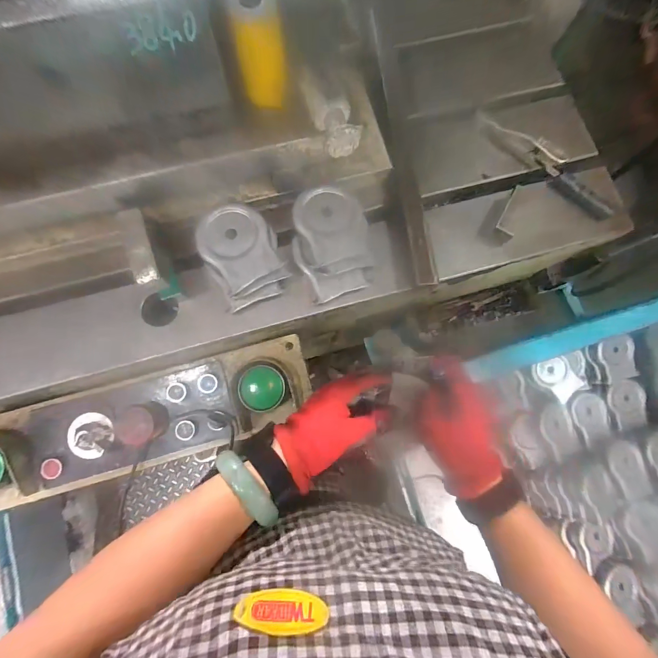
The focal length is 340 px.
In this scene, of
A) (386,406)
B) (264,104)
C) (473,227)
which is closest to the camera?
(386,406)

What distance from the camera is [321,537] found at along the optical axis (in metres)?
0.273

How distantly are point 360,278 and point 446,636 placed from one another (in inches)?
15.83

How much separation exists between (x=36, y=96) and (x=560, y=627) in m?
0.665

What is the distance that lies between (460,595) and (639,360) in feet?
3.344

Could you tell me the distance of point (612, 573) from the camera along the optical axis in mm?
775

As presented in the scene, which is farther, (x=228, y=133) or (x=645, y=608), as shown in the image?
(x=645, y=608)

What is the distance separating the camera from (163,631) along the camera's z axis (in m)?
0.181

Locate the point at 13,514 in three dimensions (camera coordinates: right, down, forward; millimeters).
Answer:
(-786, 462, 843)

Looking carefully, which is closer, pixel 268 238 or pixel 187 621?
pixel 187 621

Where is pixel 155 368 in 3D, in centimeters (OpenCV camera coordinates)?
(-27.1, 6.2, 52.9)

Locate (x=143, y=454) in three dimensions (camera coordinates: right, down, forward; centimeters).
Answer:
(-28.5, 19.3, 52.1)

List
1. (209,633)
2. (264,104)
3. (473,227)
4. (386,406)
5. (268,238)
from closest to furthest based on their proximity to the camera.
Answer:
(209,633) < (386,406) < (264,104) < (268,238) < (473,227)

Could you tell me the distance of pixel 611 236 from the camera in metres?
0.580

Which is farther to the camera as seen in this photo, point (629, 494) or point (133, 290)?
point (629, 494)

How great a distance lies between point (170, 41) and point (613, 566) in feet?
4.022

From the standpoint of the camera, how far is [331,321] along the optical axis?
63.2 cm

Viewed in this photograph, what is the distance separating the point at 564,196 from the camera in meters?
0.566

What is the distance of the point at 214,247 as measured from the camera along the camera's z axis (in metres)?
0.470

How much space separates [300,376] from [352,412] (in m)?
0.259

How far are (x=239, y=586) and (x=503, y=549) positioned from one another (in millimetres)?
242

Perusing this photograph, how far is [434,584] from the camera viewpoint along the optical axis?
20.0 centimetres

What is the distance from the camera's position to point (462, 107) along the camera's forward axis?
59.6 centimetres
